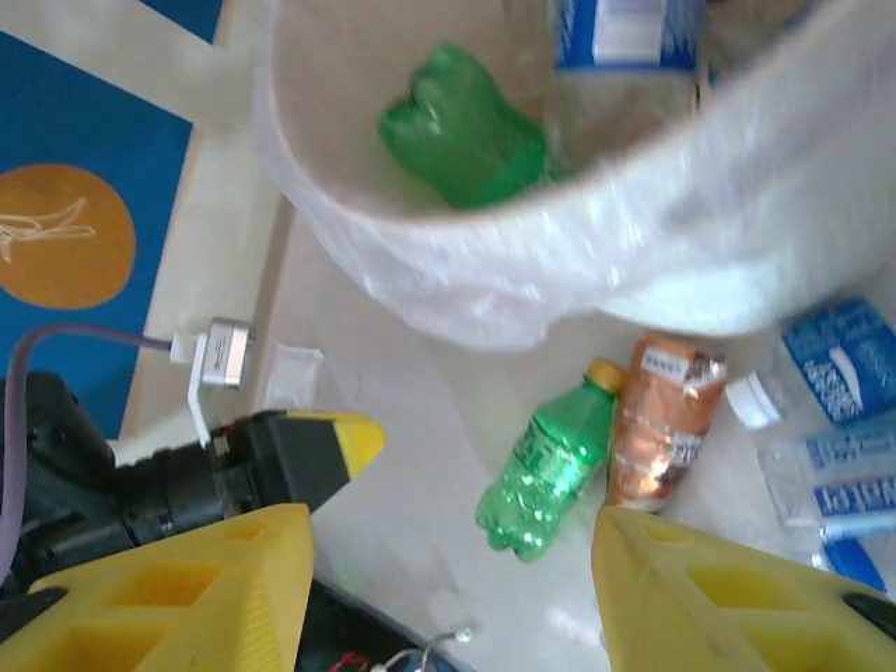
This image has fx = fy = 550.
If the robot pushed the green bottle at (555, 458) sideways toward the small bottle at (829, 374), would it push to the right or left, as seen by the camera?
right

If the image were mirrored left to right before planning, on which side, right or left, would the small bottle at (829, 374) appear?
left

